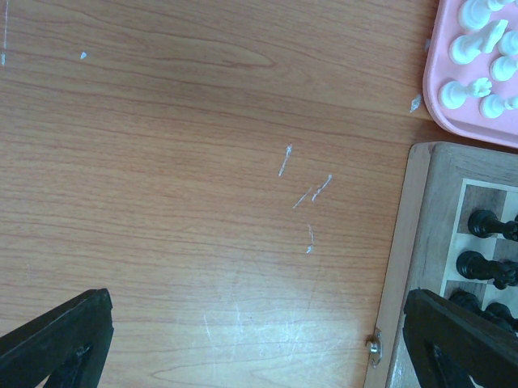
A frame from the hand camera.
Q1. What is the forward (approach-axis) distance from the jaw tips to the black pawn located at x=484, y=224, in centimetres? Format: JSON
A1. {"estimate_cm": 9.3}

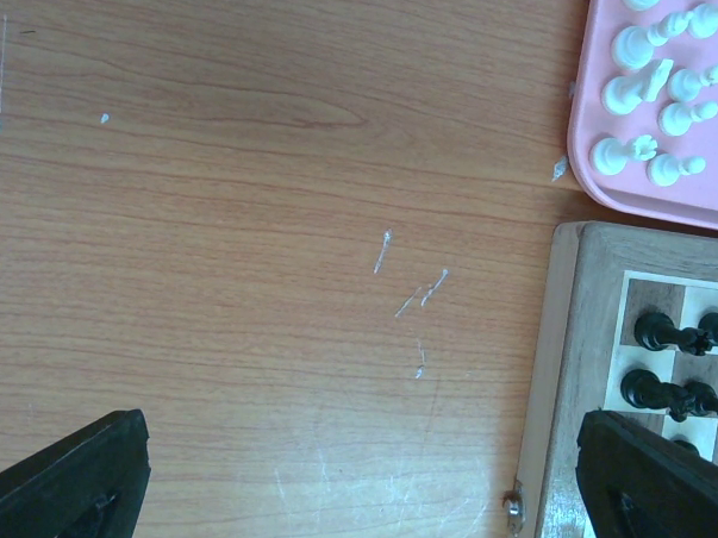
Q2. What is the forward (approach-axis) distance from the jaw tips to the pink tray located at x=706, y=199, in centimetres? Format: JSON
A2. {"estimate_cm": 16.0}

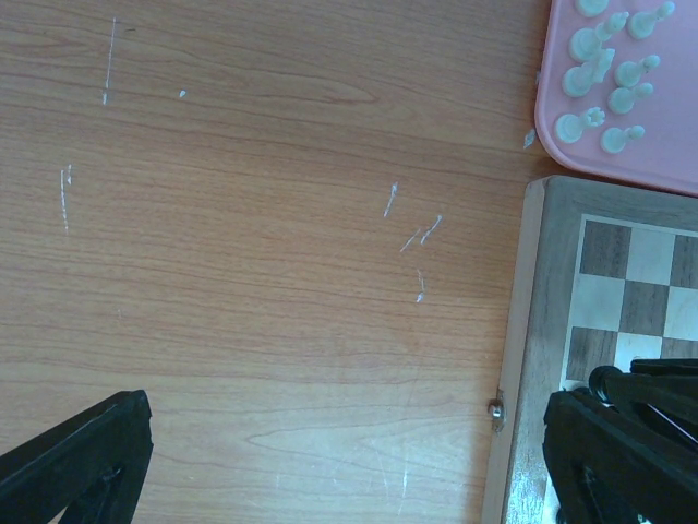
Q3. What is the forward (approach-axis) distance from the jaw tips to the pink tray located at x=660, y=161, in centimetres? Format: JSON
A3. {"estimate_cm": 20.4}

